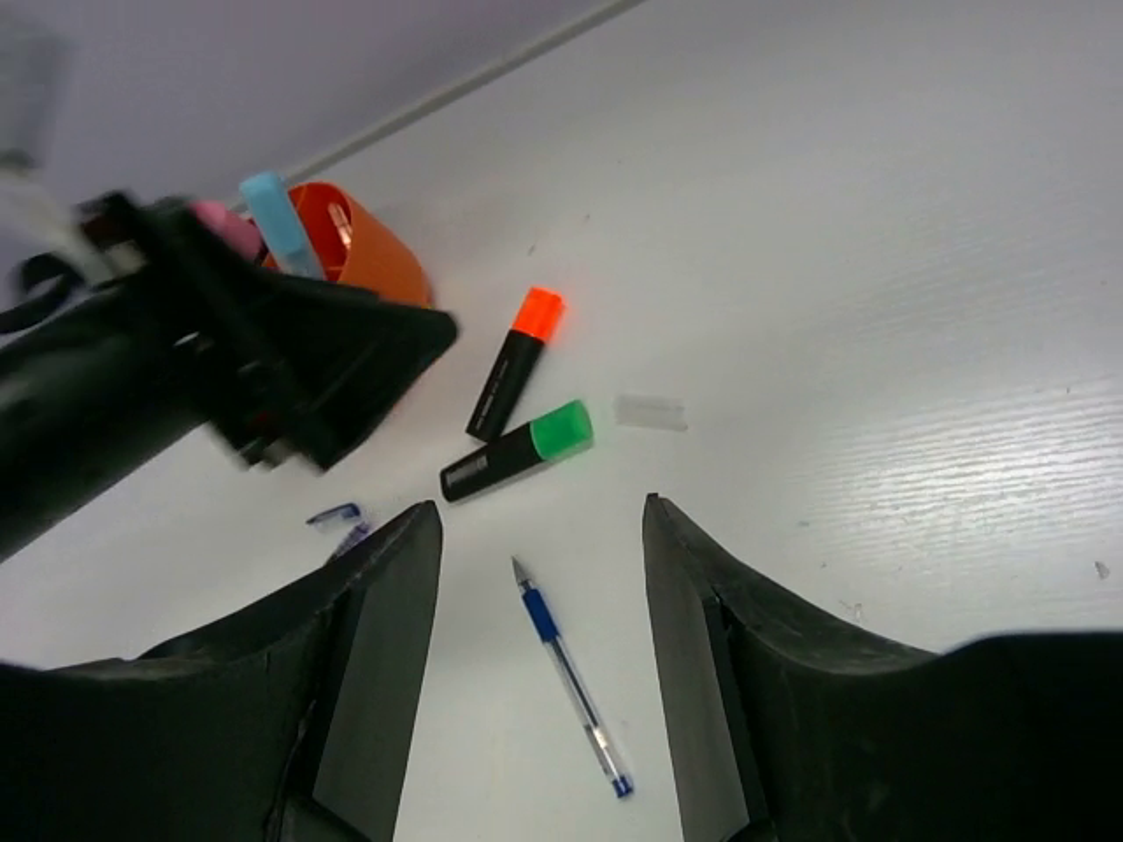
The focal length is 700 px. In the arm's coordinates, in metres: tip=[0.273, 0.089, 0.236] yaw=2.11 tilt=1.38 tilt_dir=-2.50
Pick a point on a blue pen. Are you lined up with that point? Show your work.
Blue pen: pixel (532, 597)
Going straight down, the gripper lands at: (791, 654)
Gap right in the picture ≈ -0.131 m
Gap up in the picture ≈ 0.041 m
Picture right, in the arm's axes = (cos(yaw), sin(yaw)) = (cos(2.11), sin(2.11)) = (-0.513, 0.858)
Picture up, in the arm's axes = (-sin(yaw), cos(yaw)) = (-0.858, -0.513)
Move = gap right · picture right + gap up · picture up = -0.131 · (-0.513, 0.858) + 0.041 · (-0.858, -0.513) = (0.032, -0.133) m
Target = tip + move = (0.273, 0.089) + (0.032, -0.133) = (0.305, -0.044) m
Length of the move = √(0.032² + (-0.133)²) = 0.137 m
Lined up (within 0.02 m)? 0.137 ≥ 0.02, so no
